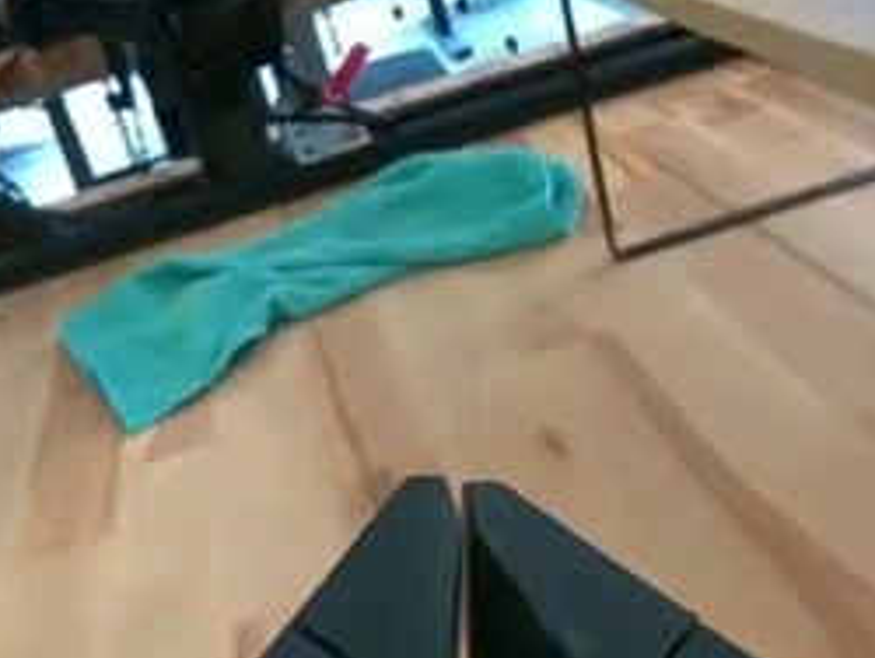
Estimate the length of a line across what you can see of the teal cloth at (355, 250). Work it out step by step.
Physical span ≈ 26.9 cm
Endpoints: (86, 374), (557, 158)
Span in pixels = √((557 − 86)² + (374 − 158)²) = 518 px
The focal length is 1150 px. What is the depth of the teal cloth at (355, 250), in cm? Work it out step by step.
Distance from the camera = focal length × physical span / span in pixels = 1150 × 26.9 / 518 = 59.7 cm
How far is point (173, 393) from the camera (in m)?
0.535
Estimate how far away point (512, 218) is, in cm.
58.4
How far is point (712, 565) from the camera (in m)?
0.345
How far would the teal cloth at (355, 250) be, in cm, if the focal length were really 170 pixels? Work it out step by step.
Distance from the camera = focal length × physical span / span in pixels = 170 × 26.9 / 518 = 8.8 cm
